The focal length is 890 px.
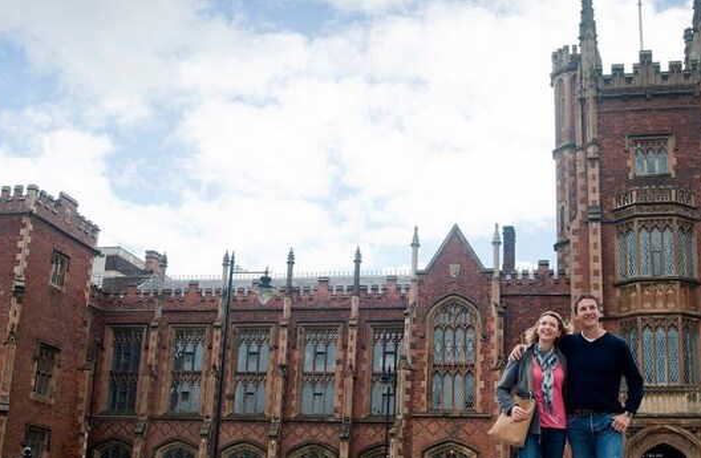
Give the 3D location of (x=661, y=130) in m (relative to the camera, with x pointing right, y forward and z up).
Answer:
(12.05, 34.20, 3.80)

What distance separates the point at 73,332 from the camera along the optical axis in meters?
38.0

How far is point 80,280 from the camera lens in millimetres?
38650

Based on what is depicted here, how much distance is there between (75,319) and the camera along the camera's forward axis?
38.1m

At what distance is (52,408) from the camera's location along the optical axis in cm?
3623

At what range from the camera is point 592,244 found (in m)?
32.5

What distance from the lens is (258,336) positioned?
39.7m

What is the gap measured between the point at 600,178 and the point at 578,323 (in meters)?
27.9

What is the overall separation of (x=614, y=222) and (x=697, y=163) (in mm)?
4052

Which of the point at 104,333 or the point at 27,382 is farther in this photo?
the point at 104,333

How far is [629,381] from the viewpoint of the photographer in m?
7.12

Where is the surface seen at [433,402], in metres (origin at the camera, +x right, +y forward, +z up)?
(3.24, 34.47, -6.79)

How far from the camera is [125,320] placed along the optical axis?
41230mm

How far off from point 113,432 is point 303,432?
28.7 feet

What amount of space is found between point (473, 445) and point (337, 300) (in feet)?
30.6

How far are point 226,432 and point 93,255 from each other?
384 inches

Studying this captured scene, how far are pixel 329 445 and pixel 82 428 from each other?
10.7m

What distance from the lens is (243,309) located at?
40.1 m

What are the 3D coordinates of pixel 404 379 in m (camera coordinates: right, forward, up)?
(2.09, 34.28, -5.82)

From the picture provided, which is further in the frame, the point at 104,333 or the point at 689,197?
the point at 104,333
